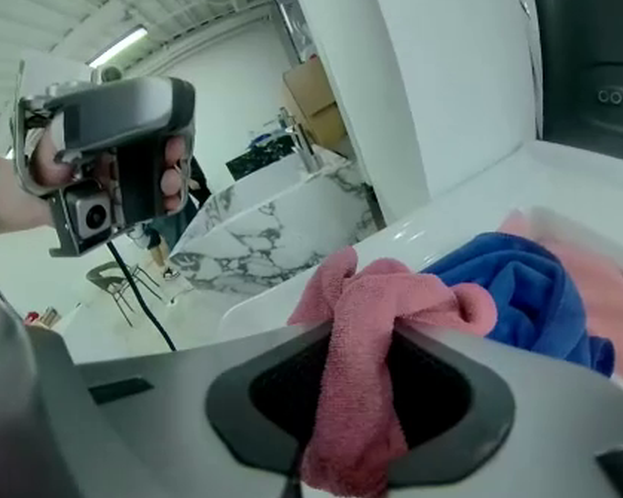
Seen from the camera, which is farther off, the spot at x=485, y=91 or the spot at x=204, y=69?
The spot at x=204, y=69
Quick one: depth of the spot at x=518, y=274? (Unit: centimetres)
~13.3 cm
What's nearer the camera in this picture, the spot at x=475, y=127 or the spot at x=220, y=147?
The spot at x=475, y=127
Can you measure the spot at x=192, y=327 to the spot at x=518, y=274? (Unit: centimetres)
~186.0 cm
